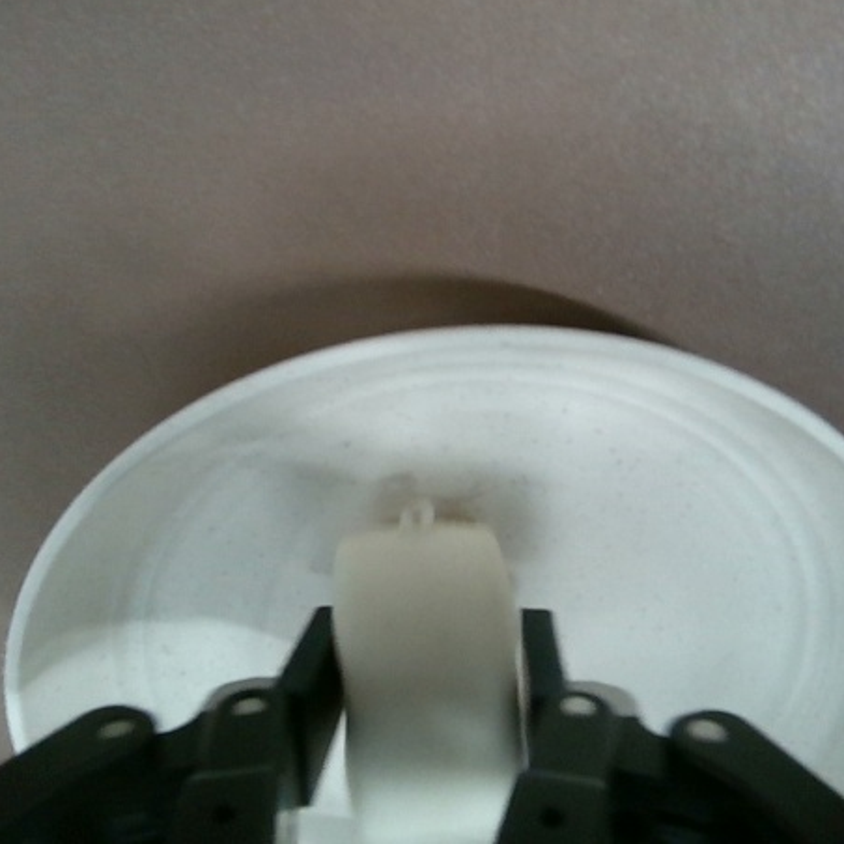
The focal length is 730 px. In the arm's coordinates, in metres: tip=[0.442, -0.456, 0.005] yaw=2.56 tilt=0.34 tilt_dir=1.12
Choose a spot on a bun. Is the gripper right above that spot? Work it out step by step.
Bun: at (426, 667)
Going straight down, the gripper lands at: (430, 677)
Error right in the picture ≈ 0.001 m
Error up in the picture ≈ 0.027 m
Picture right, in the arm's axes = (cos(yaw), sin(yaw)) = (cos(2.56), sin(2.56)) = (-0.836, 0.549)
Picture up, in the arm's axes = (-sin(yaw), cos(yaw)) = (-0.549, -0.836)
Move = error right × picture right + error up × picture up = 0.001 × (-0.836, 0.549) + 0.027 × (-0.549, -0.836) = (-0.016, -0.022) m
Target = tip + move = (0.442, -0.456) + (-0.016, -0.022) = (0.426, -0.478) m
Distance to move = √((-0.016)² + (-0.022)²) = 0.027 m
Lined up (within 0.02 m)? 0.027 ≥ 0.02, so no
